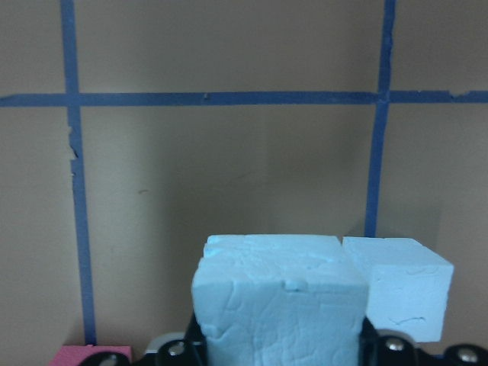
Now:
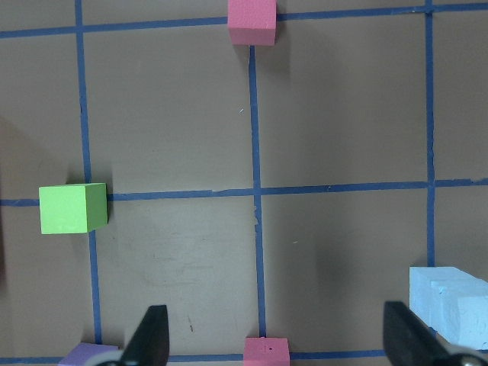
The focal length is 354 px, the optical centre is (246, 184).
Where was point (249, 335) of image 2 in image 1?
[68, 341]
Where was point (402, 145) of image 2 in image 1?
[338, 22]
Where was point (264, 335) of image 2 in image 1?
[92, 341]
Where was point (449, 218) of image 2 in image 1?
[407, 158]
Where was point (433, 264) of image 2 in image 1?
[373, 232]
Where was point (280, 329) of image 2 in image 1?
[123, 334]
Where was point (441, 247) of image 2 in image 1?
[389, 206]
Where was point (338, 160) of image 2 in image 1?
[223, 45]
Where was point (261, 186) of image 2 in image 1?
[81, 90]
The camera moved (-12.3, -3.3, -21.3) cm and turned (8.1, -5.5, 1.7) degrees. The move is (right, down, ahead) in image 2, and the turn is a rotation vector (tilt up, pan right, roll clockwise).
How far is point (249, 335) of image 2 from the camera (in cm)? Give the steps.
Match in image 1: (68, 341)
Lens distortion: small
Corrected for the turn = (68, 341) rotated by (-8.1, 5.5, -1.7) degrees = (103, 402)
Parallax in x = 103 - 249 = -146 px
Pixels from centre = 103 - 246 = -143 px
Depth = (focal length · move right - pixels from centre · move ahead) / parallax = (354 · (-12.3) - (-143) · (-21.3)) / (-146) = (-4354.2 - 3045.9) / (-146) = -7400.1 / (-146) = 50.7 cm
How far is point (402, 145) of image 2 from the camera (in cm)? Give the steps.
Match in image 1: (338, 22)
Lens distortion: small
Corrected for the turn = (338, 22) rotated by (-8.1, 5.5, -1.7) degrees = (365, 73)
Parallax in y = 73 - 145 = -72 px
Pixels from centre = 73 - 184 = -111 px
Depth = (focal length · move down - pixels from centre · move ahead) / parallax = (354 · (-3.3) - (-111) · (-21.3)) / (-72) = (-1168.2 - 2364.3) / (-72) = -3532.5 / (-72) = 49.1 cm
